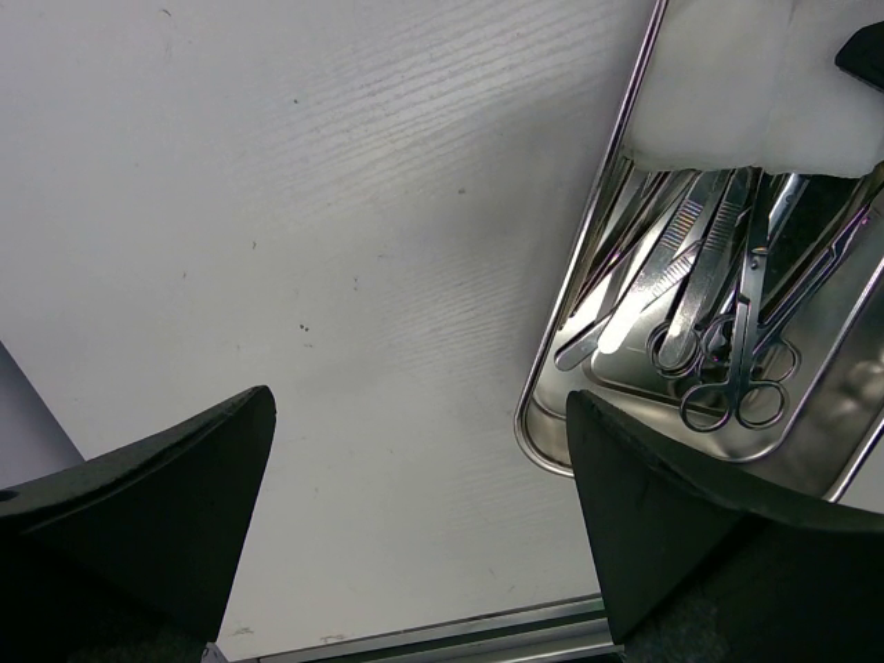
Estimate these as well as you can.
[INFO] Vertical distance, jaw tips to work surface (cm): 13.7
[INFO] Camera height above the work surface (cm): 26.7
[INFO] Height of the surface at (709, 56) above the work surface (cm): 2.0
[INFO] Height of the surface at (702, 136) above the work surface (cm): 1.9
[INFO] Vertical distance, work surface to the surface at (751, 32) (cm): 1.8
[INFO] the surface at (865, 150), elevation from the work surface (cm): 2.1
